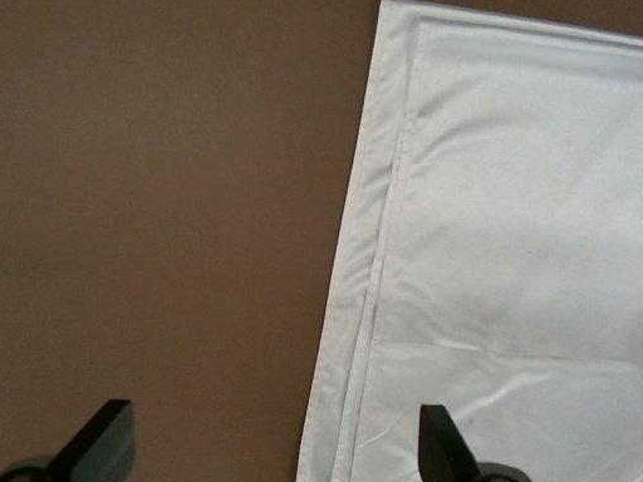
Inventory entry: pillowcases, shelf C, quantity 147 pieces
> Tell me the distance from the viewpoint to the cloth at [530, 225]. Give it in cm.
55.2 cm.
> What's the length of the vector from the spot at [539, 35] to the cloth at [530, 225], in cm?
Roughly 20.3 cm in a straight line.
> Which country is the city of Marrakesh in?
Marrakesh is in Morocco.
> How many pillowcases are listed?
147 pieces
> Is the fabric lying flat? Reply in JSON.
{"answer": "yes"}
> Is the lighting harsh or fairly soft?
The lighting is fairly soft, with only gentle shading.
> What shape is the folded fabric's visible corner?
It is roughly a right angle with straight edges.
